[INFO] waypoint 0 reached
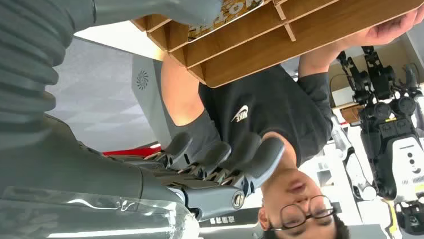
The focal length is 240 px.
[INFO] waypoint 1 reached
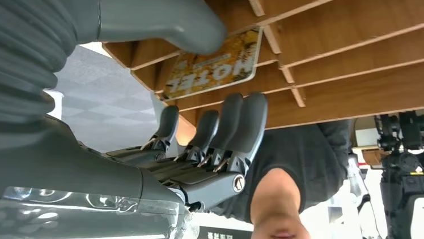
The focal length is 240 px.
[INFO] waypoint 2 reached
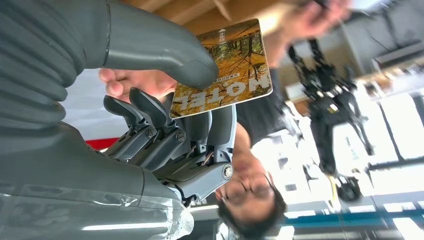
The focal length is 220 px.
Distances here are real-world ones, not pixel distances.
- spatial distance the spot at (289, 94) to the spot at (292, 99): 6 cm
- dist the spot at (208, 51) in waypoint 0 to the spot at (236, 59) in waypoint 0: 3 cm
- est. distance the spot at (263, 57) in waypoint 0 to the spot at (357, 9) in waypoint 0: 8 cm
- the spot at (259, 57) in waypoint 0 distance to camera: 23 cm
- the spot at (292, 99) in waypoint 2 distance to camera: 232 cm
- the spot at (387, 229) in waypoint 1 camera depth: 147 cm
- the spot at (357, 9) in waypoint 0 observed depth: 19 cm
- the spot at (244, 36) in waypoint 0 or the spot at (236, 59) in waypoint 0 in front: the spot at (244, 36) in waypoint 0
